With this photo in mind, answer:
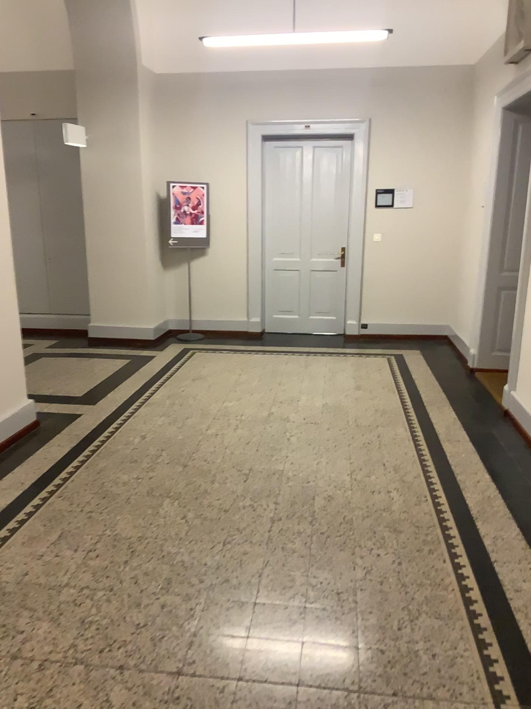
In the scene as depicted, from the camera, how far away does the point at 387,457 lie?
12.1ft

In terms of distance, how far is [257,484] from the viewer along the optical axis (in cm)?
332

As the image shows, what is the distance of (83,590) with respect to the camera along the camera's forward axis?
94.5 inches

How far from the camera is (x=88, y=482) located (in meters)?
3.35

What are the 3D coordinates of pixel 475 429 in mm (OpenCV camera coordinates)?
(1486, 580, 4121)

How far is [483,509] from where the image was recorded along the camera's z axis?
3.03 m

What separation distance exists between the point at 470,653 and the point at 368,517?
0.95 metres

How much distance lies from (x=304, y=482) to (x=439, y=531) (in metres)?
0.82

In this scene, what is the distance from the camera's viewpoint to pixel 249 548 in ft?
8.85

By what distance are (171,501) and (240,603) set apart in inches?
36.4

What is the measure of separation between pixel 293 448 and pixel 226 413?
810mm

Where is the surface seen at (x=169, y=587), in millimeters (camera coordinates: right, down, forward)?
(-395, 992, 2422)

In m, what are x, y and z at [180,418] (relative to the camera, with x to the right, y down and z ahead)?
(-0.62, 0.53, 4.33)

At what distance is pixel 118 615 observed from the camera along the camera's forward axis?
2.26 m

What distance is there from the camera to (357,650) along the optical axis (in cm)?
208

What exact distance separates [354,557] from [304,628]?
527 mm

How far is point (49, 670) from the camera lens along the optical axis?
1.98m

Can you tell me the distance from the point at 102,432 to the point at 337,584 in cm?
219
